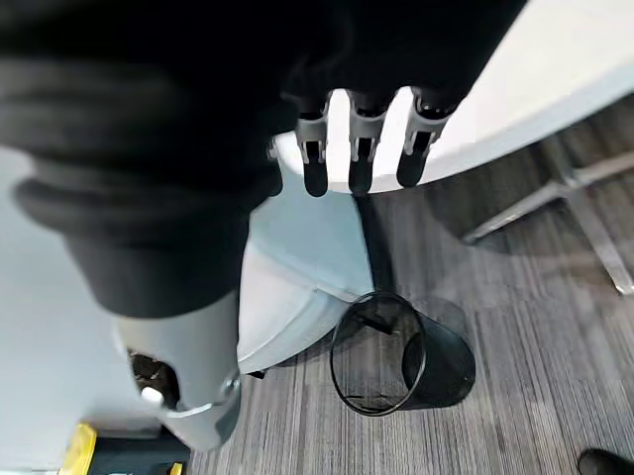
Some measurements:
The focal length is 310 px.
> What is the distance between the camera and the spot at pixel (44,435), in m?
Looks like 1.323 metres.
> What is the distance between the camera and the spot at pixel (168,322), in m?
Looks like 0.071 metres.
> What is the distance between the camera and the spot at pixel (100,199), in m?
Looks like 0.054 metres.
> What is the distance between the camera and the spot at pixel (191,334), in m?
Looks like 0.075 metres.
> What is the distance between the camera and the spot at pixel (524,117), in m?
Looks like 0.195 metres.
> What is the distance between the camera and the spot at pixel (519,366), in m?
Looks like 0.624 metres.
